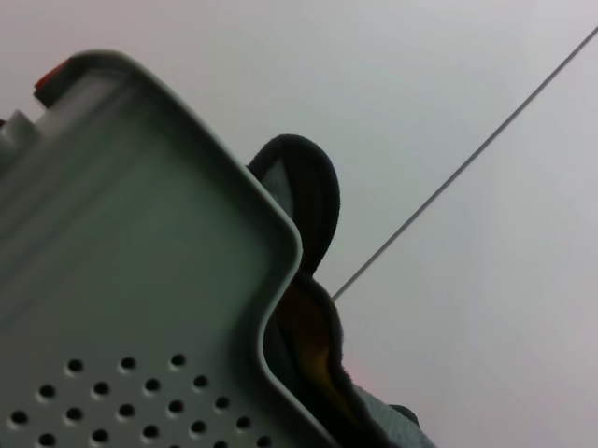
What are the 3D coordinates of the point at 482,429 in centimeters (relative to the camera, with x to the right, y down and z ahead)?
(18.1, 19.4, 54.8)

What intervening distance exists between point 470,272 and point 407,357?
0.317ft

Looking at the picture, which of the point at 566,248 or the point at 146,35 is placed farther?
the point at 566,248

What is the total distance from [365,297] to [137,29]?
0.282 metres

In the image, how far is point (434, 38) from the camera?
0.484 metres

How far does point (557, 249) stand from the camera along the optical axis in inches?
21.88

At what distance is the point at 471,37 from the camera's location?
494 mm

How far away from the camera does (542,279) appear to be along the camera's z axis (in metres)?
0.554

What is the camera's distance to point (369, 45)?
0.470 m

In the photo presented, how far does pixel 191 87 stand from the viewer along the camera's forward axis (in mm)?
437

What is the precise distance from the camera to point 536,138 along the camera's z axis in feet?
1.732

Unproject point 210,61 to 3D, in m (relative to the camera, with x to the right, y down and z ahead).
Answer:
(-0.063, -0.127, 0.439)

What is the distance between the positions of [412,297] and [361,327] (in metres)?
0.055

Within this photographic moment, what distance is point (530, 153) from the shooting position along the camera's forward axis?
1.731 ft

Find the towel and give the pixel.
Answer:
(308, 309)

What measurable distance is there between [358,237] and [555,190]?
0.204 meters
